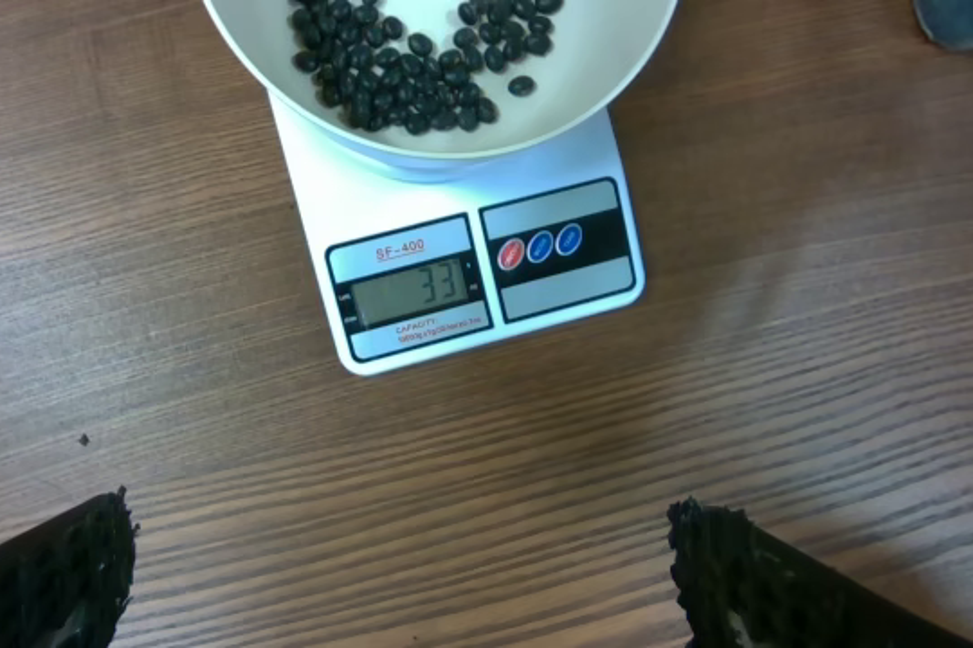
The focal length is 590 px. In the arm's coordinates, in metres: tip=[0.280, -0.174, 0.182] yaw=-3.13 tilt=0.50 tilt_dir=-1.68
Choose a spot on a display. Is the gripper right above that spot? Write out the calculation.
Display: at (422, 288)
Where the gripper would land: (389, 408)
Error right in the image: about 0.015 m
Error up in the image: about 0.058 m
Image right, in the arm's axes = (cos(yaw), sin(yaw)) = (cos(-3.13), sin(-3.13)) = (-1.000, -0.012)
Image up, in the arm's axes = (-sin(yaw), cos(yaw)) = (0.012, -1.000)
Move = error right * image right + error up * image up = 0.015 * (-1.000, -0.012) + 0.058 * (0.012, -1.000) = (-0.014, -0.058) m
Goal = tip + move = (0.280, -0.174) + (-0.014, -0.058) = (0.266, -0.232) m
Length of the move = sqrt((-0.014)^2 + (-0.058)^2) = 0.060 m
Lined up (within 0.02 m)? 0.060 >= 0.02, so no
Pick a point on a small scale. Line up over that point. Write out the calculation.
Small scale: at (462, 261)
Where the gripper would land: (389, 408)
Error right in the image: about 0.033 m
Error up in the image: about 0.071 m
Image right, in the arm's axes = (cos(yaw), sin(yaw)) = (cos(-3.13), sin(-3.13)) = (-1.000, -0.012)
Image up, in the arm's axes = (-sin(yaw), cos(yaw)) = (0.012, -1.000)
Move = error right * image right + error up * image up = 0.033 * (-1.000, -0.012) + 0.071 * (0.012, -1.000) = (-0.032, -0.071) m
Goal = tip + move = (0.280, -0.174) + (-0.032, -0.071) = (0.248, -0.245) m
Length of the move = sqrt((-0.032)^2 + (-0.071)^2) = 0.078 m
Lined up already (within 0.02 m)? 0.078 >= 0.02, so no
